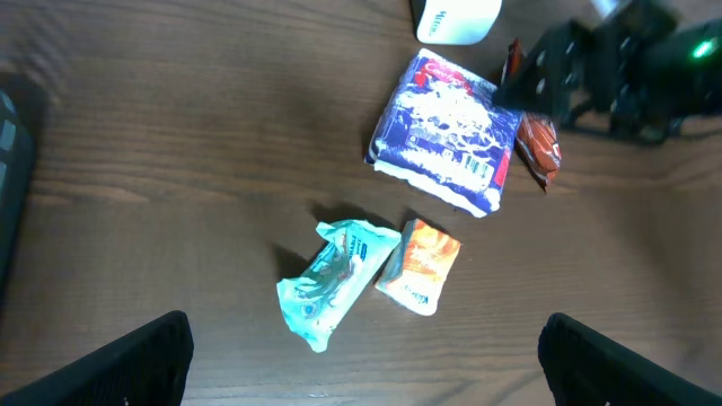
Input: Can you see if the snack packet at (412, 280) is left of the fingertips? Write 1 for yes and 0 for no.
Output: 0
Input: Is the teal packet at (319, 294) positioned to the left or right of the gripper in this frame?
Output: From what I can see, left.
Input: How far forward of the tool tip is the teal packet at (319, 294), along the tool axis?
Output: It's 0.162 m.
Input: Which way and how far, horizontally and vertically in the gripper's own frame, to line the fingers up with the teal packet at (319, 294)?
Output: The alignment correction needed for the teal packet at (319, 294) in the tool frame is 0.035 m to the left and 0.124 m down.
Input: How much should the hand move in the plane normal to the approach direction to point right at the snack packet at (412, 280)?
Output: Move 0.042 m to the right and 0.127 m down.
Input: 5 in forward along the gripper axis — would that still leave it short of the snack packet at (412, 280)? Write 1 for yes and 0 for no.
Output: 1
